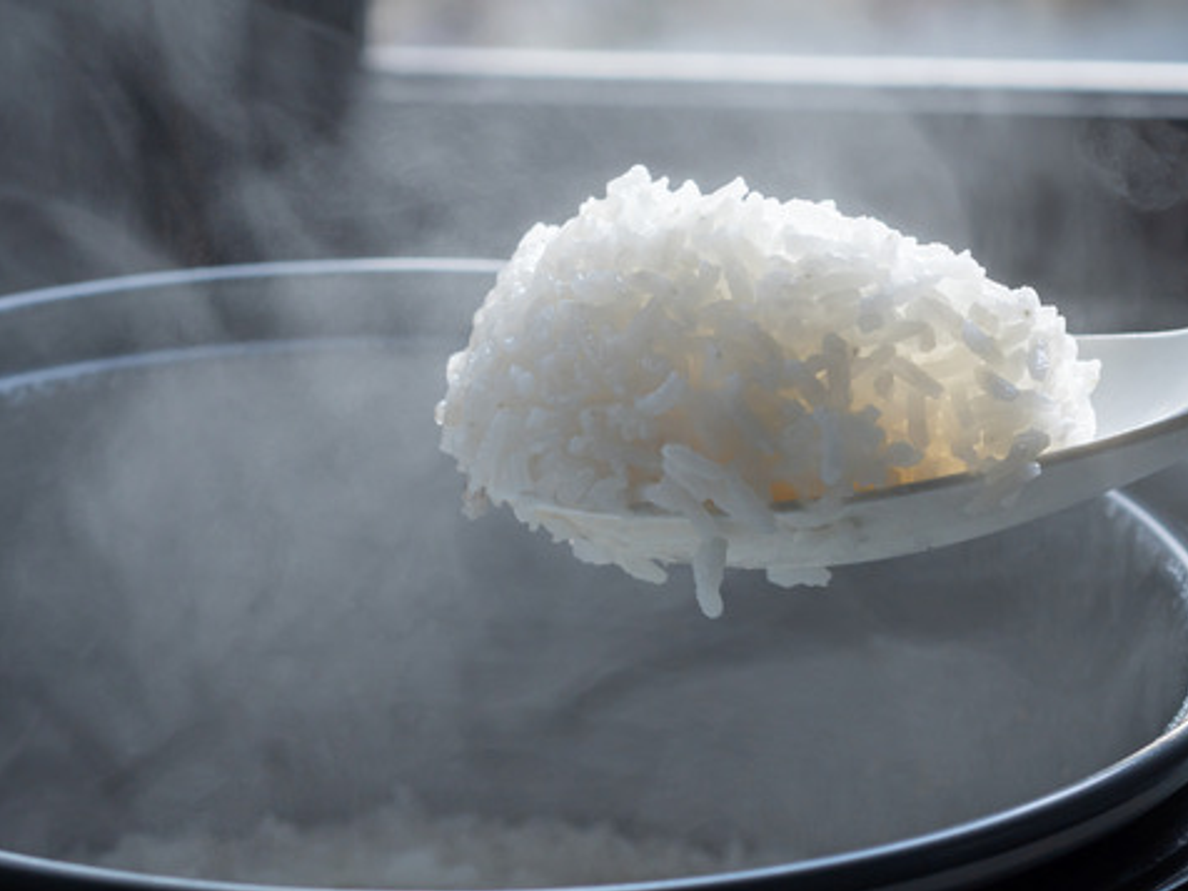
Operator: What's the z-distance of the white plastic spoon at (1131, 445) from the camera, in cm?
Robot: 40 centimetres.
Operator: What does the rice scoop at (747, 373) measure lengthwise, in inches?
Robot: 4 inches.
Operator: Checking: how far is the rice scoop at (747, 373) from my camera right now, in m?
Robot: 0.38 metres.
